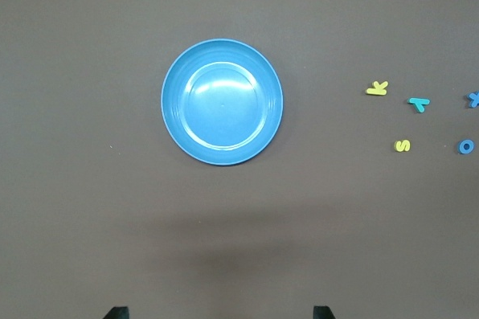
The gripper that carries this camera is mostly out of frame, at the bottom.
Give the vertical distance between the gripper's pointing direction and the blue plate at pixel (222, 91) in the hand-mounted camera view. Tell me briefly.
Answer: Just 20.3 cm up.
How far ahead of the fingertips is the blue plate, measured along the gripper's pointing direction? Tell me briefly.
Answer: Around 36.8 cm to go.
Determine if the blue plate is positioned left of the end effector. (yes/no)
Answer: yes
